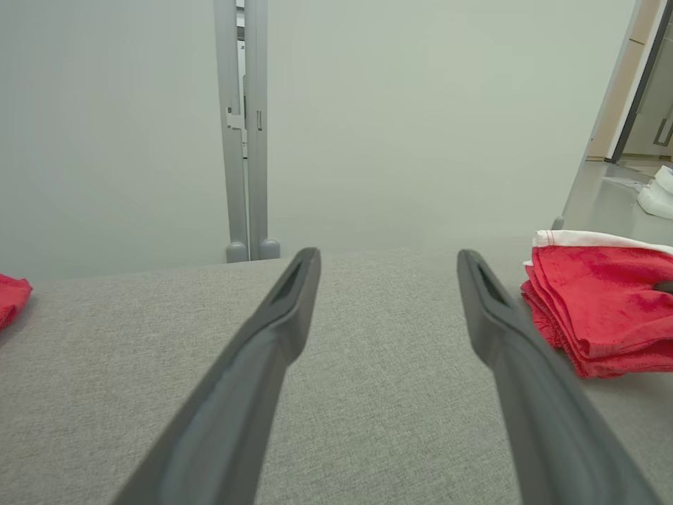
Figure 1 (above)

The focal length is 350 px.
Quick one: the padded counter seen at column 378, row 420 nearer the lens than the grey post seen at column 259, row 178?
yes
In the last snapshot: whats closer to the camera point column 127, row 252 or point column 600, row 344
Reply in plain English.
Comparing how far point column 127, row 252 and point column 600, row 344 are from the camera, the nearer is point column 600, row 344.
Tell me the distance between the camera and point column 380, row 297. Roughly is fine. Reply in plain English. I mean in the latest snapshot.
The distance from the camera to point column 380, row 297 is 36 cm.
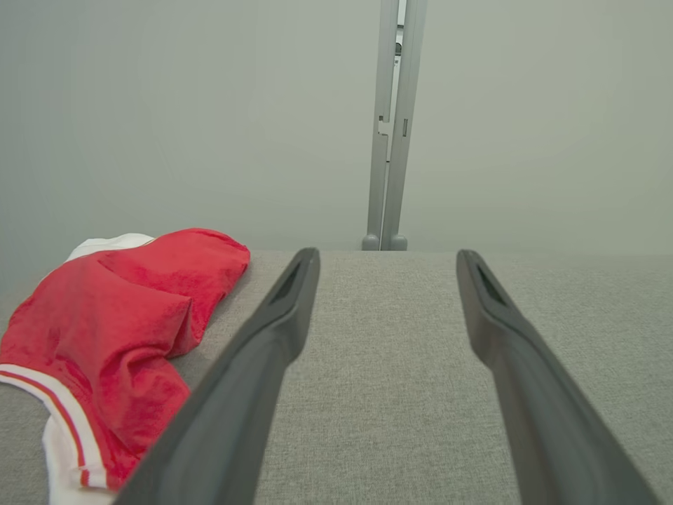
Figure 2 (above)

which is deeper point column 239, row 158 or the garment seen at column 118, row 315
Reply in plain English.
Depth comparison of point column 239, row 158 and the garment seen at column 118, row 315: the farther is point column 239, row 158.
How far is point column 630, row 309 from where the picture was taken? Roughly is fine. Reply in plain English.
The camera sees point column 630, row 309 at a depth of 34 cm.
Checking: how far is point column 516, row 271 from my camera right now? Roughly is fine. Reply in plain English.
From the viewpoint of this photo, point column 516, row 271 is 42 cm away.
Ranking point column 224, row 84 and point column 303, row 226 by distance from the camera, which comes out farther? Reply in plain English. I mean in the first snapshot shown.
In terms of distance to the camera, between point column 224, row 84 and point column 303, row 226 the larger belongs to point column 303, row 226.
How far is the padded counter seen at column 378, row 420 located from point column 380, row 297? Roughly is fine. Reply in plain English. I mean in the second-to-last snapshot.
The vector from the padded counter seen at column 378, row 420 to point column 380, row 297 has a length of 14 cm.
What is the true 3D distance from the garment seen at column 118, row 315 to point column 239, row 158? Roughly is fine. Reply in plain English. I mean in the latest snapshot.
Between the garment seen at column 118, row 315 and point column 239, row 158, the distance is 52 cm.
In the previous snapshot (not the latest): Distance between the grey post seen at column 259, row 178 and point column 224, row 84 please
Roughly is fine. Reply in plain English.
The 3D distance between the grey post seen at column 259, row 178 and point column 224, row 84 comes to 17 cm.
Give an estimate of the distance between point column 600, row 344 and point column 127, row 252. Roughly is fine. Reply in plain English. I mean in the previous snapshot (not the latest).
Point column 600, row 344 and point column 127, row 252 are 74 cm apart.
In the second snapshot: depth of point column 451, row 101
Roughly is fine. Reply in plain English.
Point column 451, row 101 lies at roughly 66 cm from the camera.
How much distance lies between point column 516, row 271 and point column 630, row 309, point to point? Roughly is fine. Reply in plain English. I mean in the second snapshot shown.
Point column 516, row 271 and point column 630, row 309 sit about 13 cm from each other.
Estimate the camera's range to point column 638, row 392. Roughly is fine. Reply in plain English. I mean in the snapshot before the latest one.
Looking through the camera, point column 638, row 392 is about 26 cm away.
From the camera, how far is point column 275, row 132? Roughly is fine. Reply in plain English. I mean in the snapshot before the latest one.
The picture puts point column 275, row 132 at a depth of 66 cm.
